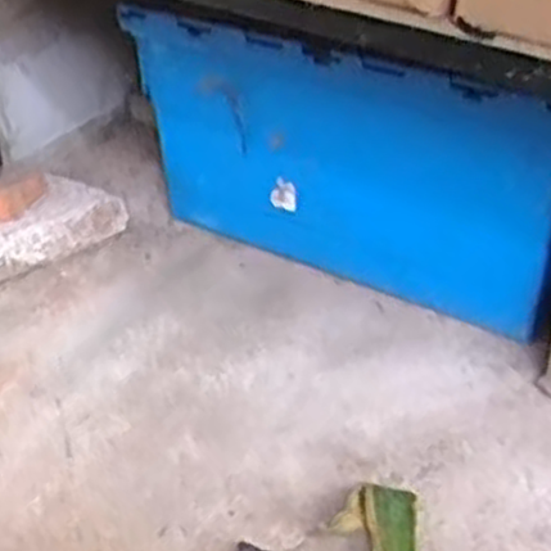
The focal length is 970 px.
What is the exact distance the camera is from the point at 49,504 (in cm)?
96.1

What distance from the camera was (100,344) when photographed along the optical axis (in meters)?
1.179

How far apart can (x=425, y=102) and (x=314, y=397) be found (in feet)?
1.112

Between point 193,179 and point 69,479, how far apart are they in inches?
19.50

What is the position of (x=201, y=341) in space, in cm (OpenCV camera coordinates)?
(-9.2, 8.1, 118.4)

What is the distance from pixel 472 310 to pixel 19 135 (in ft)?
2.474

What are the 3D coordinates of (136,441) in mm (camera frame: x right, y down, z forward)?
(-151, 181, 1041)

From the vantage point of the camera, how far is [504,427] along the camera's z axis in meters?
1.029

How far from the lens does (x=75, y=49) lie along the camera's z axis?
152.5 cm

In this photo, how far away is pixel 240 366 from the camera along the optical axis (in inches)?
44.80

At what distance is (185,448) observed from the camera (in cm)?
103.5

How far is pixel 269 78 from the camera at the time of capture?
45.64 inches

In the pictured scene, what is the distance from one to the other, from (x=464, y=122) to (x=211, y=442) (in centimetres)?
42.2

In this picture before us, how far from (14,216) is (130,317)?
21.9 centimetres

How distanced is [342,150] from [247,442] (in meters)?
0.362

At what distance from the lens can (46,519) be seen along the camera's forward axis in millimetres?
944

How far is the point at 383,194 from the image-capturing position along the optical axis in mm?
1170

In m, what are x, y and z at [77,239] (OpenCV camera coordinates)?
(-0.274, -0.049, 1.332)
